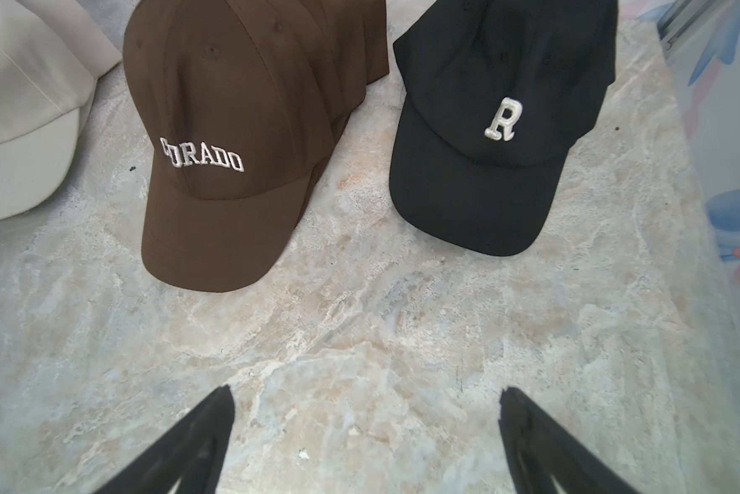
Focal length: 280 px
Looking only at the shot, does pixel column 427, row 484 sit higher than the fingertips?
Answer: No.
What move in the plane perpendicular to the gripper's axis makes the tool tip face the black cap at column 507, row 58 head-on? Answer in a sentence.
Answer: Adjust 11.4 cm to the right and 11.1 cm up.
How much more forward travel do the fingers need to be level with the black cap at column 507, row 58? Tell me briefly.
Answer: About 21.6 cm along the axis.
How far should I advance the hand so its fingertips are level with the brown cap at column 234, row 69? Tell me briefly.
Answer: Estimated 16.3 cm.
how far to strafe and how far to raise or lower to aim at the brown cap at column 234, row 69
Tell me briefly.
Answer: 9.7 cm to the left and 10.1 cm up, roughly.
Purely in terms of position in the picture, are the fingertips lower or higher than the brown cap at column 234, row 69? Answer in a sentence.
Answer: In the picture, the fingertips appear lower than the brown cap at column 234, row 69.
